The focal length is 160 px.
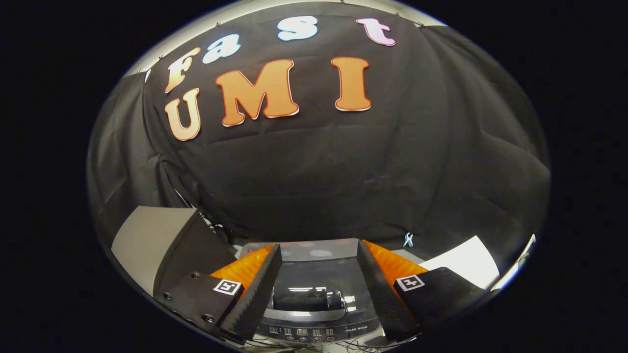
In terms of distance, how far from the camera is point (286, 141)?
2.413ft

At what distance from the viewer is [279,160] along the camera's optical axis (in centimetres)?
79.0

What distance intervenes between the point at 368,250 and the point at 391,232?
3.736ft

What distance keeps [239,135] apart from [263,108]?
0.20 meters

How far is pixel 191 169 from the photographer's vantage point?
2.701 feet

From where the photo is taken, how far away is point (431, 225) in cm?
92.5

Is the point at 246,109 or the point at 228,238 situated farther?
the point at 228,238

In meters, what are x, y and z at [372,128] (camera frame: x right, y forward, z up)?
(0.261, 0.697, 0.298)

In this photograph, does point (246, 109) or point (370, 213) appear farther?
point (370, 213)

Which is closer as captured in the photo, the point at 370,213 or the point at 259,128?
the point at 259,128

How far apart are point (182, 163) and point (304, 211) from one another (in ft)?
3.05

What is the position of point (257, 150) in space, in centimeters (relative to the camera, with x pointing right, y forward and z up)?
(-30.1, 75.9, 19.0)

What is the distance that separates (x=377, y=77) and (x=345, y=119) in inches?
12.03

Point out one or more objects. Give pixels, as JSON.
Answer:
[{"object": "washer", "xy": [314, 299]}]

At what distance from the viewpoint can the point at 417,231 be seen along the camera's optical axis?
1.04m

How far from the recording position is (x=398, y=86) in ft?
1.86

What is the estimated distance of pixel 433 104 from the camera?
580mm

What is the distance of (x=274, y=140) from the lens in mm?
733
